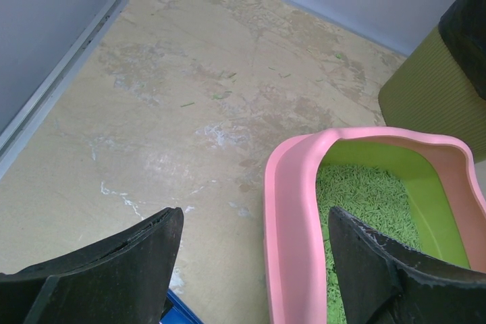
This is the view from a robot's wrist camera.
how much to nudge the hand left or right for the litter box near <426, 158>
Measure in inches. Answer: Right: 8.9 inches.
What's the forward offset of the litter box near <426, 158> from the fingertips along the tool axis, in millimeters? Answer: Around 195 millimeters.
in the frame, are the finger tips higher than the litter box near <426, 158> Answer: No.
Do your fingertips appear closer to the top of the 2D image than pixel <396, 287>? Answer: Yes.
